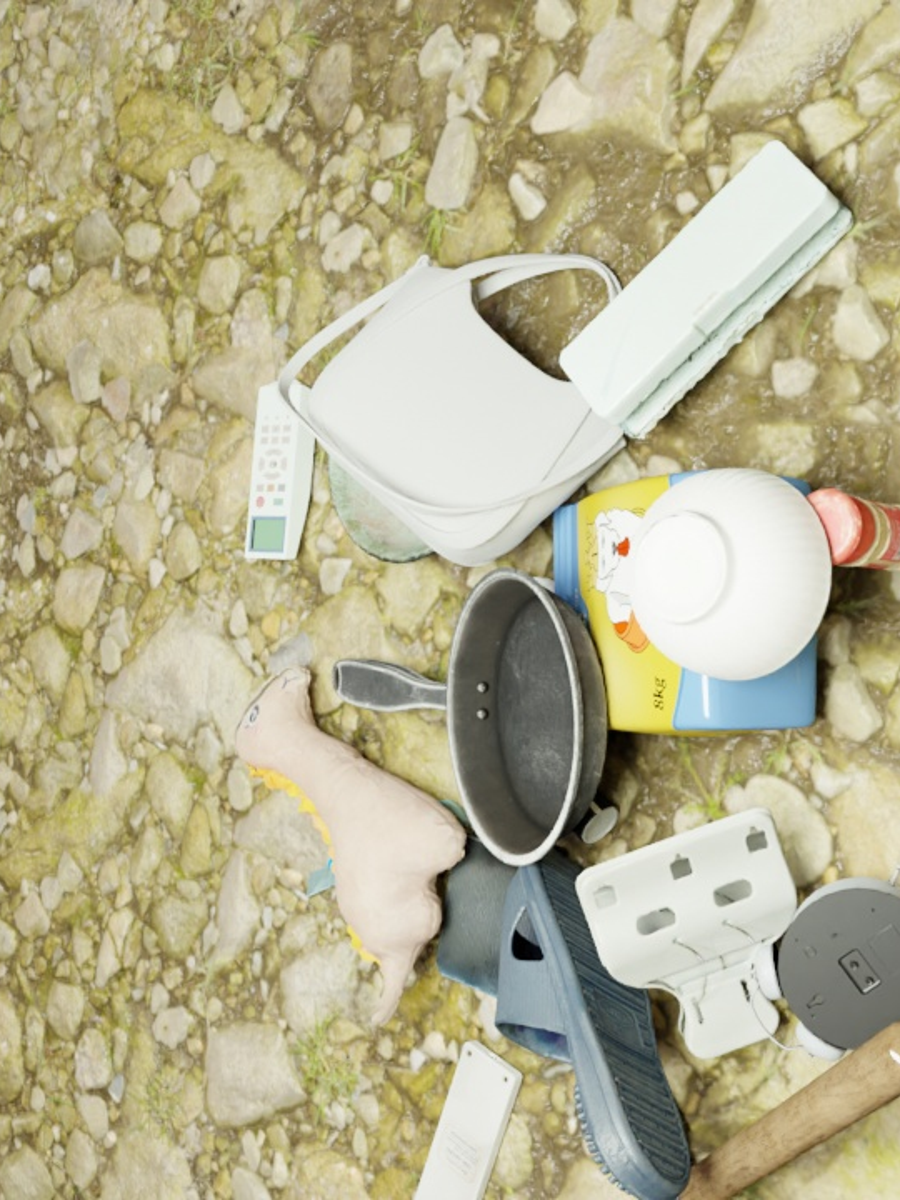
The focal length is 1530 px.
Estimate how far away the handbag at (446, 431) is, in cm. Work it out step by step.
Endpoints: (360, 493), (604, 264)
Actual size ≈ 22.4 cm
Size in the image = sqrt((604 - 360)^2 + (493 - 264)^2) = 335 px
Distance from the camera = focal length * actual size / size in the image = 1530 * 22.4 / 335 = 102.3 cm
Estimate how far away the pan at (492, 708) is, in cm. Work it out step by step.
Endpoints: (342, 659), (538, 860)
Actual size ≈ 19.1 cm
Size in the image = sqrt((538 - 342)^2 + (860 - 659)^2) = 281 px
Distance from the camera = focal length * actual size / size in the image = 1530 * 19.1 / 281 = 104.0 cm
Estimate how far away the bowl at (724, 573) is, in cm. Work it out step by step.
Endpoints: (617, 577), (832, 576)
Actual size ≈ 11.6 cm
Size in the image = sqrt((832 - 617)^2 + (577 - 576)^2) = 215 px
Distance from the camera = focal length * actual size / size in the image = 1530 * 11.6 / 215 = 82.5 cm
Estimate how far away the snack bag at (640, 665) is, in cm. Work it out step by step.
Endpoints: (557, 510), (812, 723)
Actual size ≈ 21.0 cm
Size in the image = sqrt((812 - 557)^2 + (723 - 510)^2) = 332 px
Distance from the camera = focal length * actual size / size in the image = 1530 * 21.0 / 332 = 96.8 cm
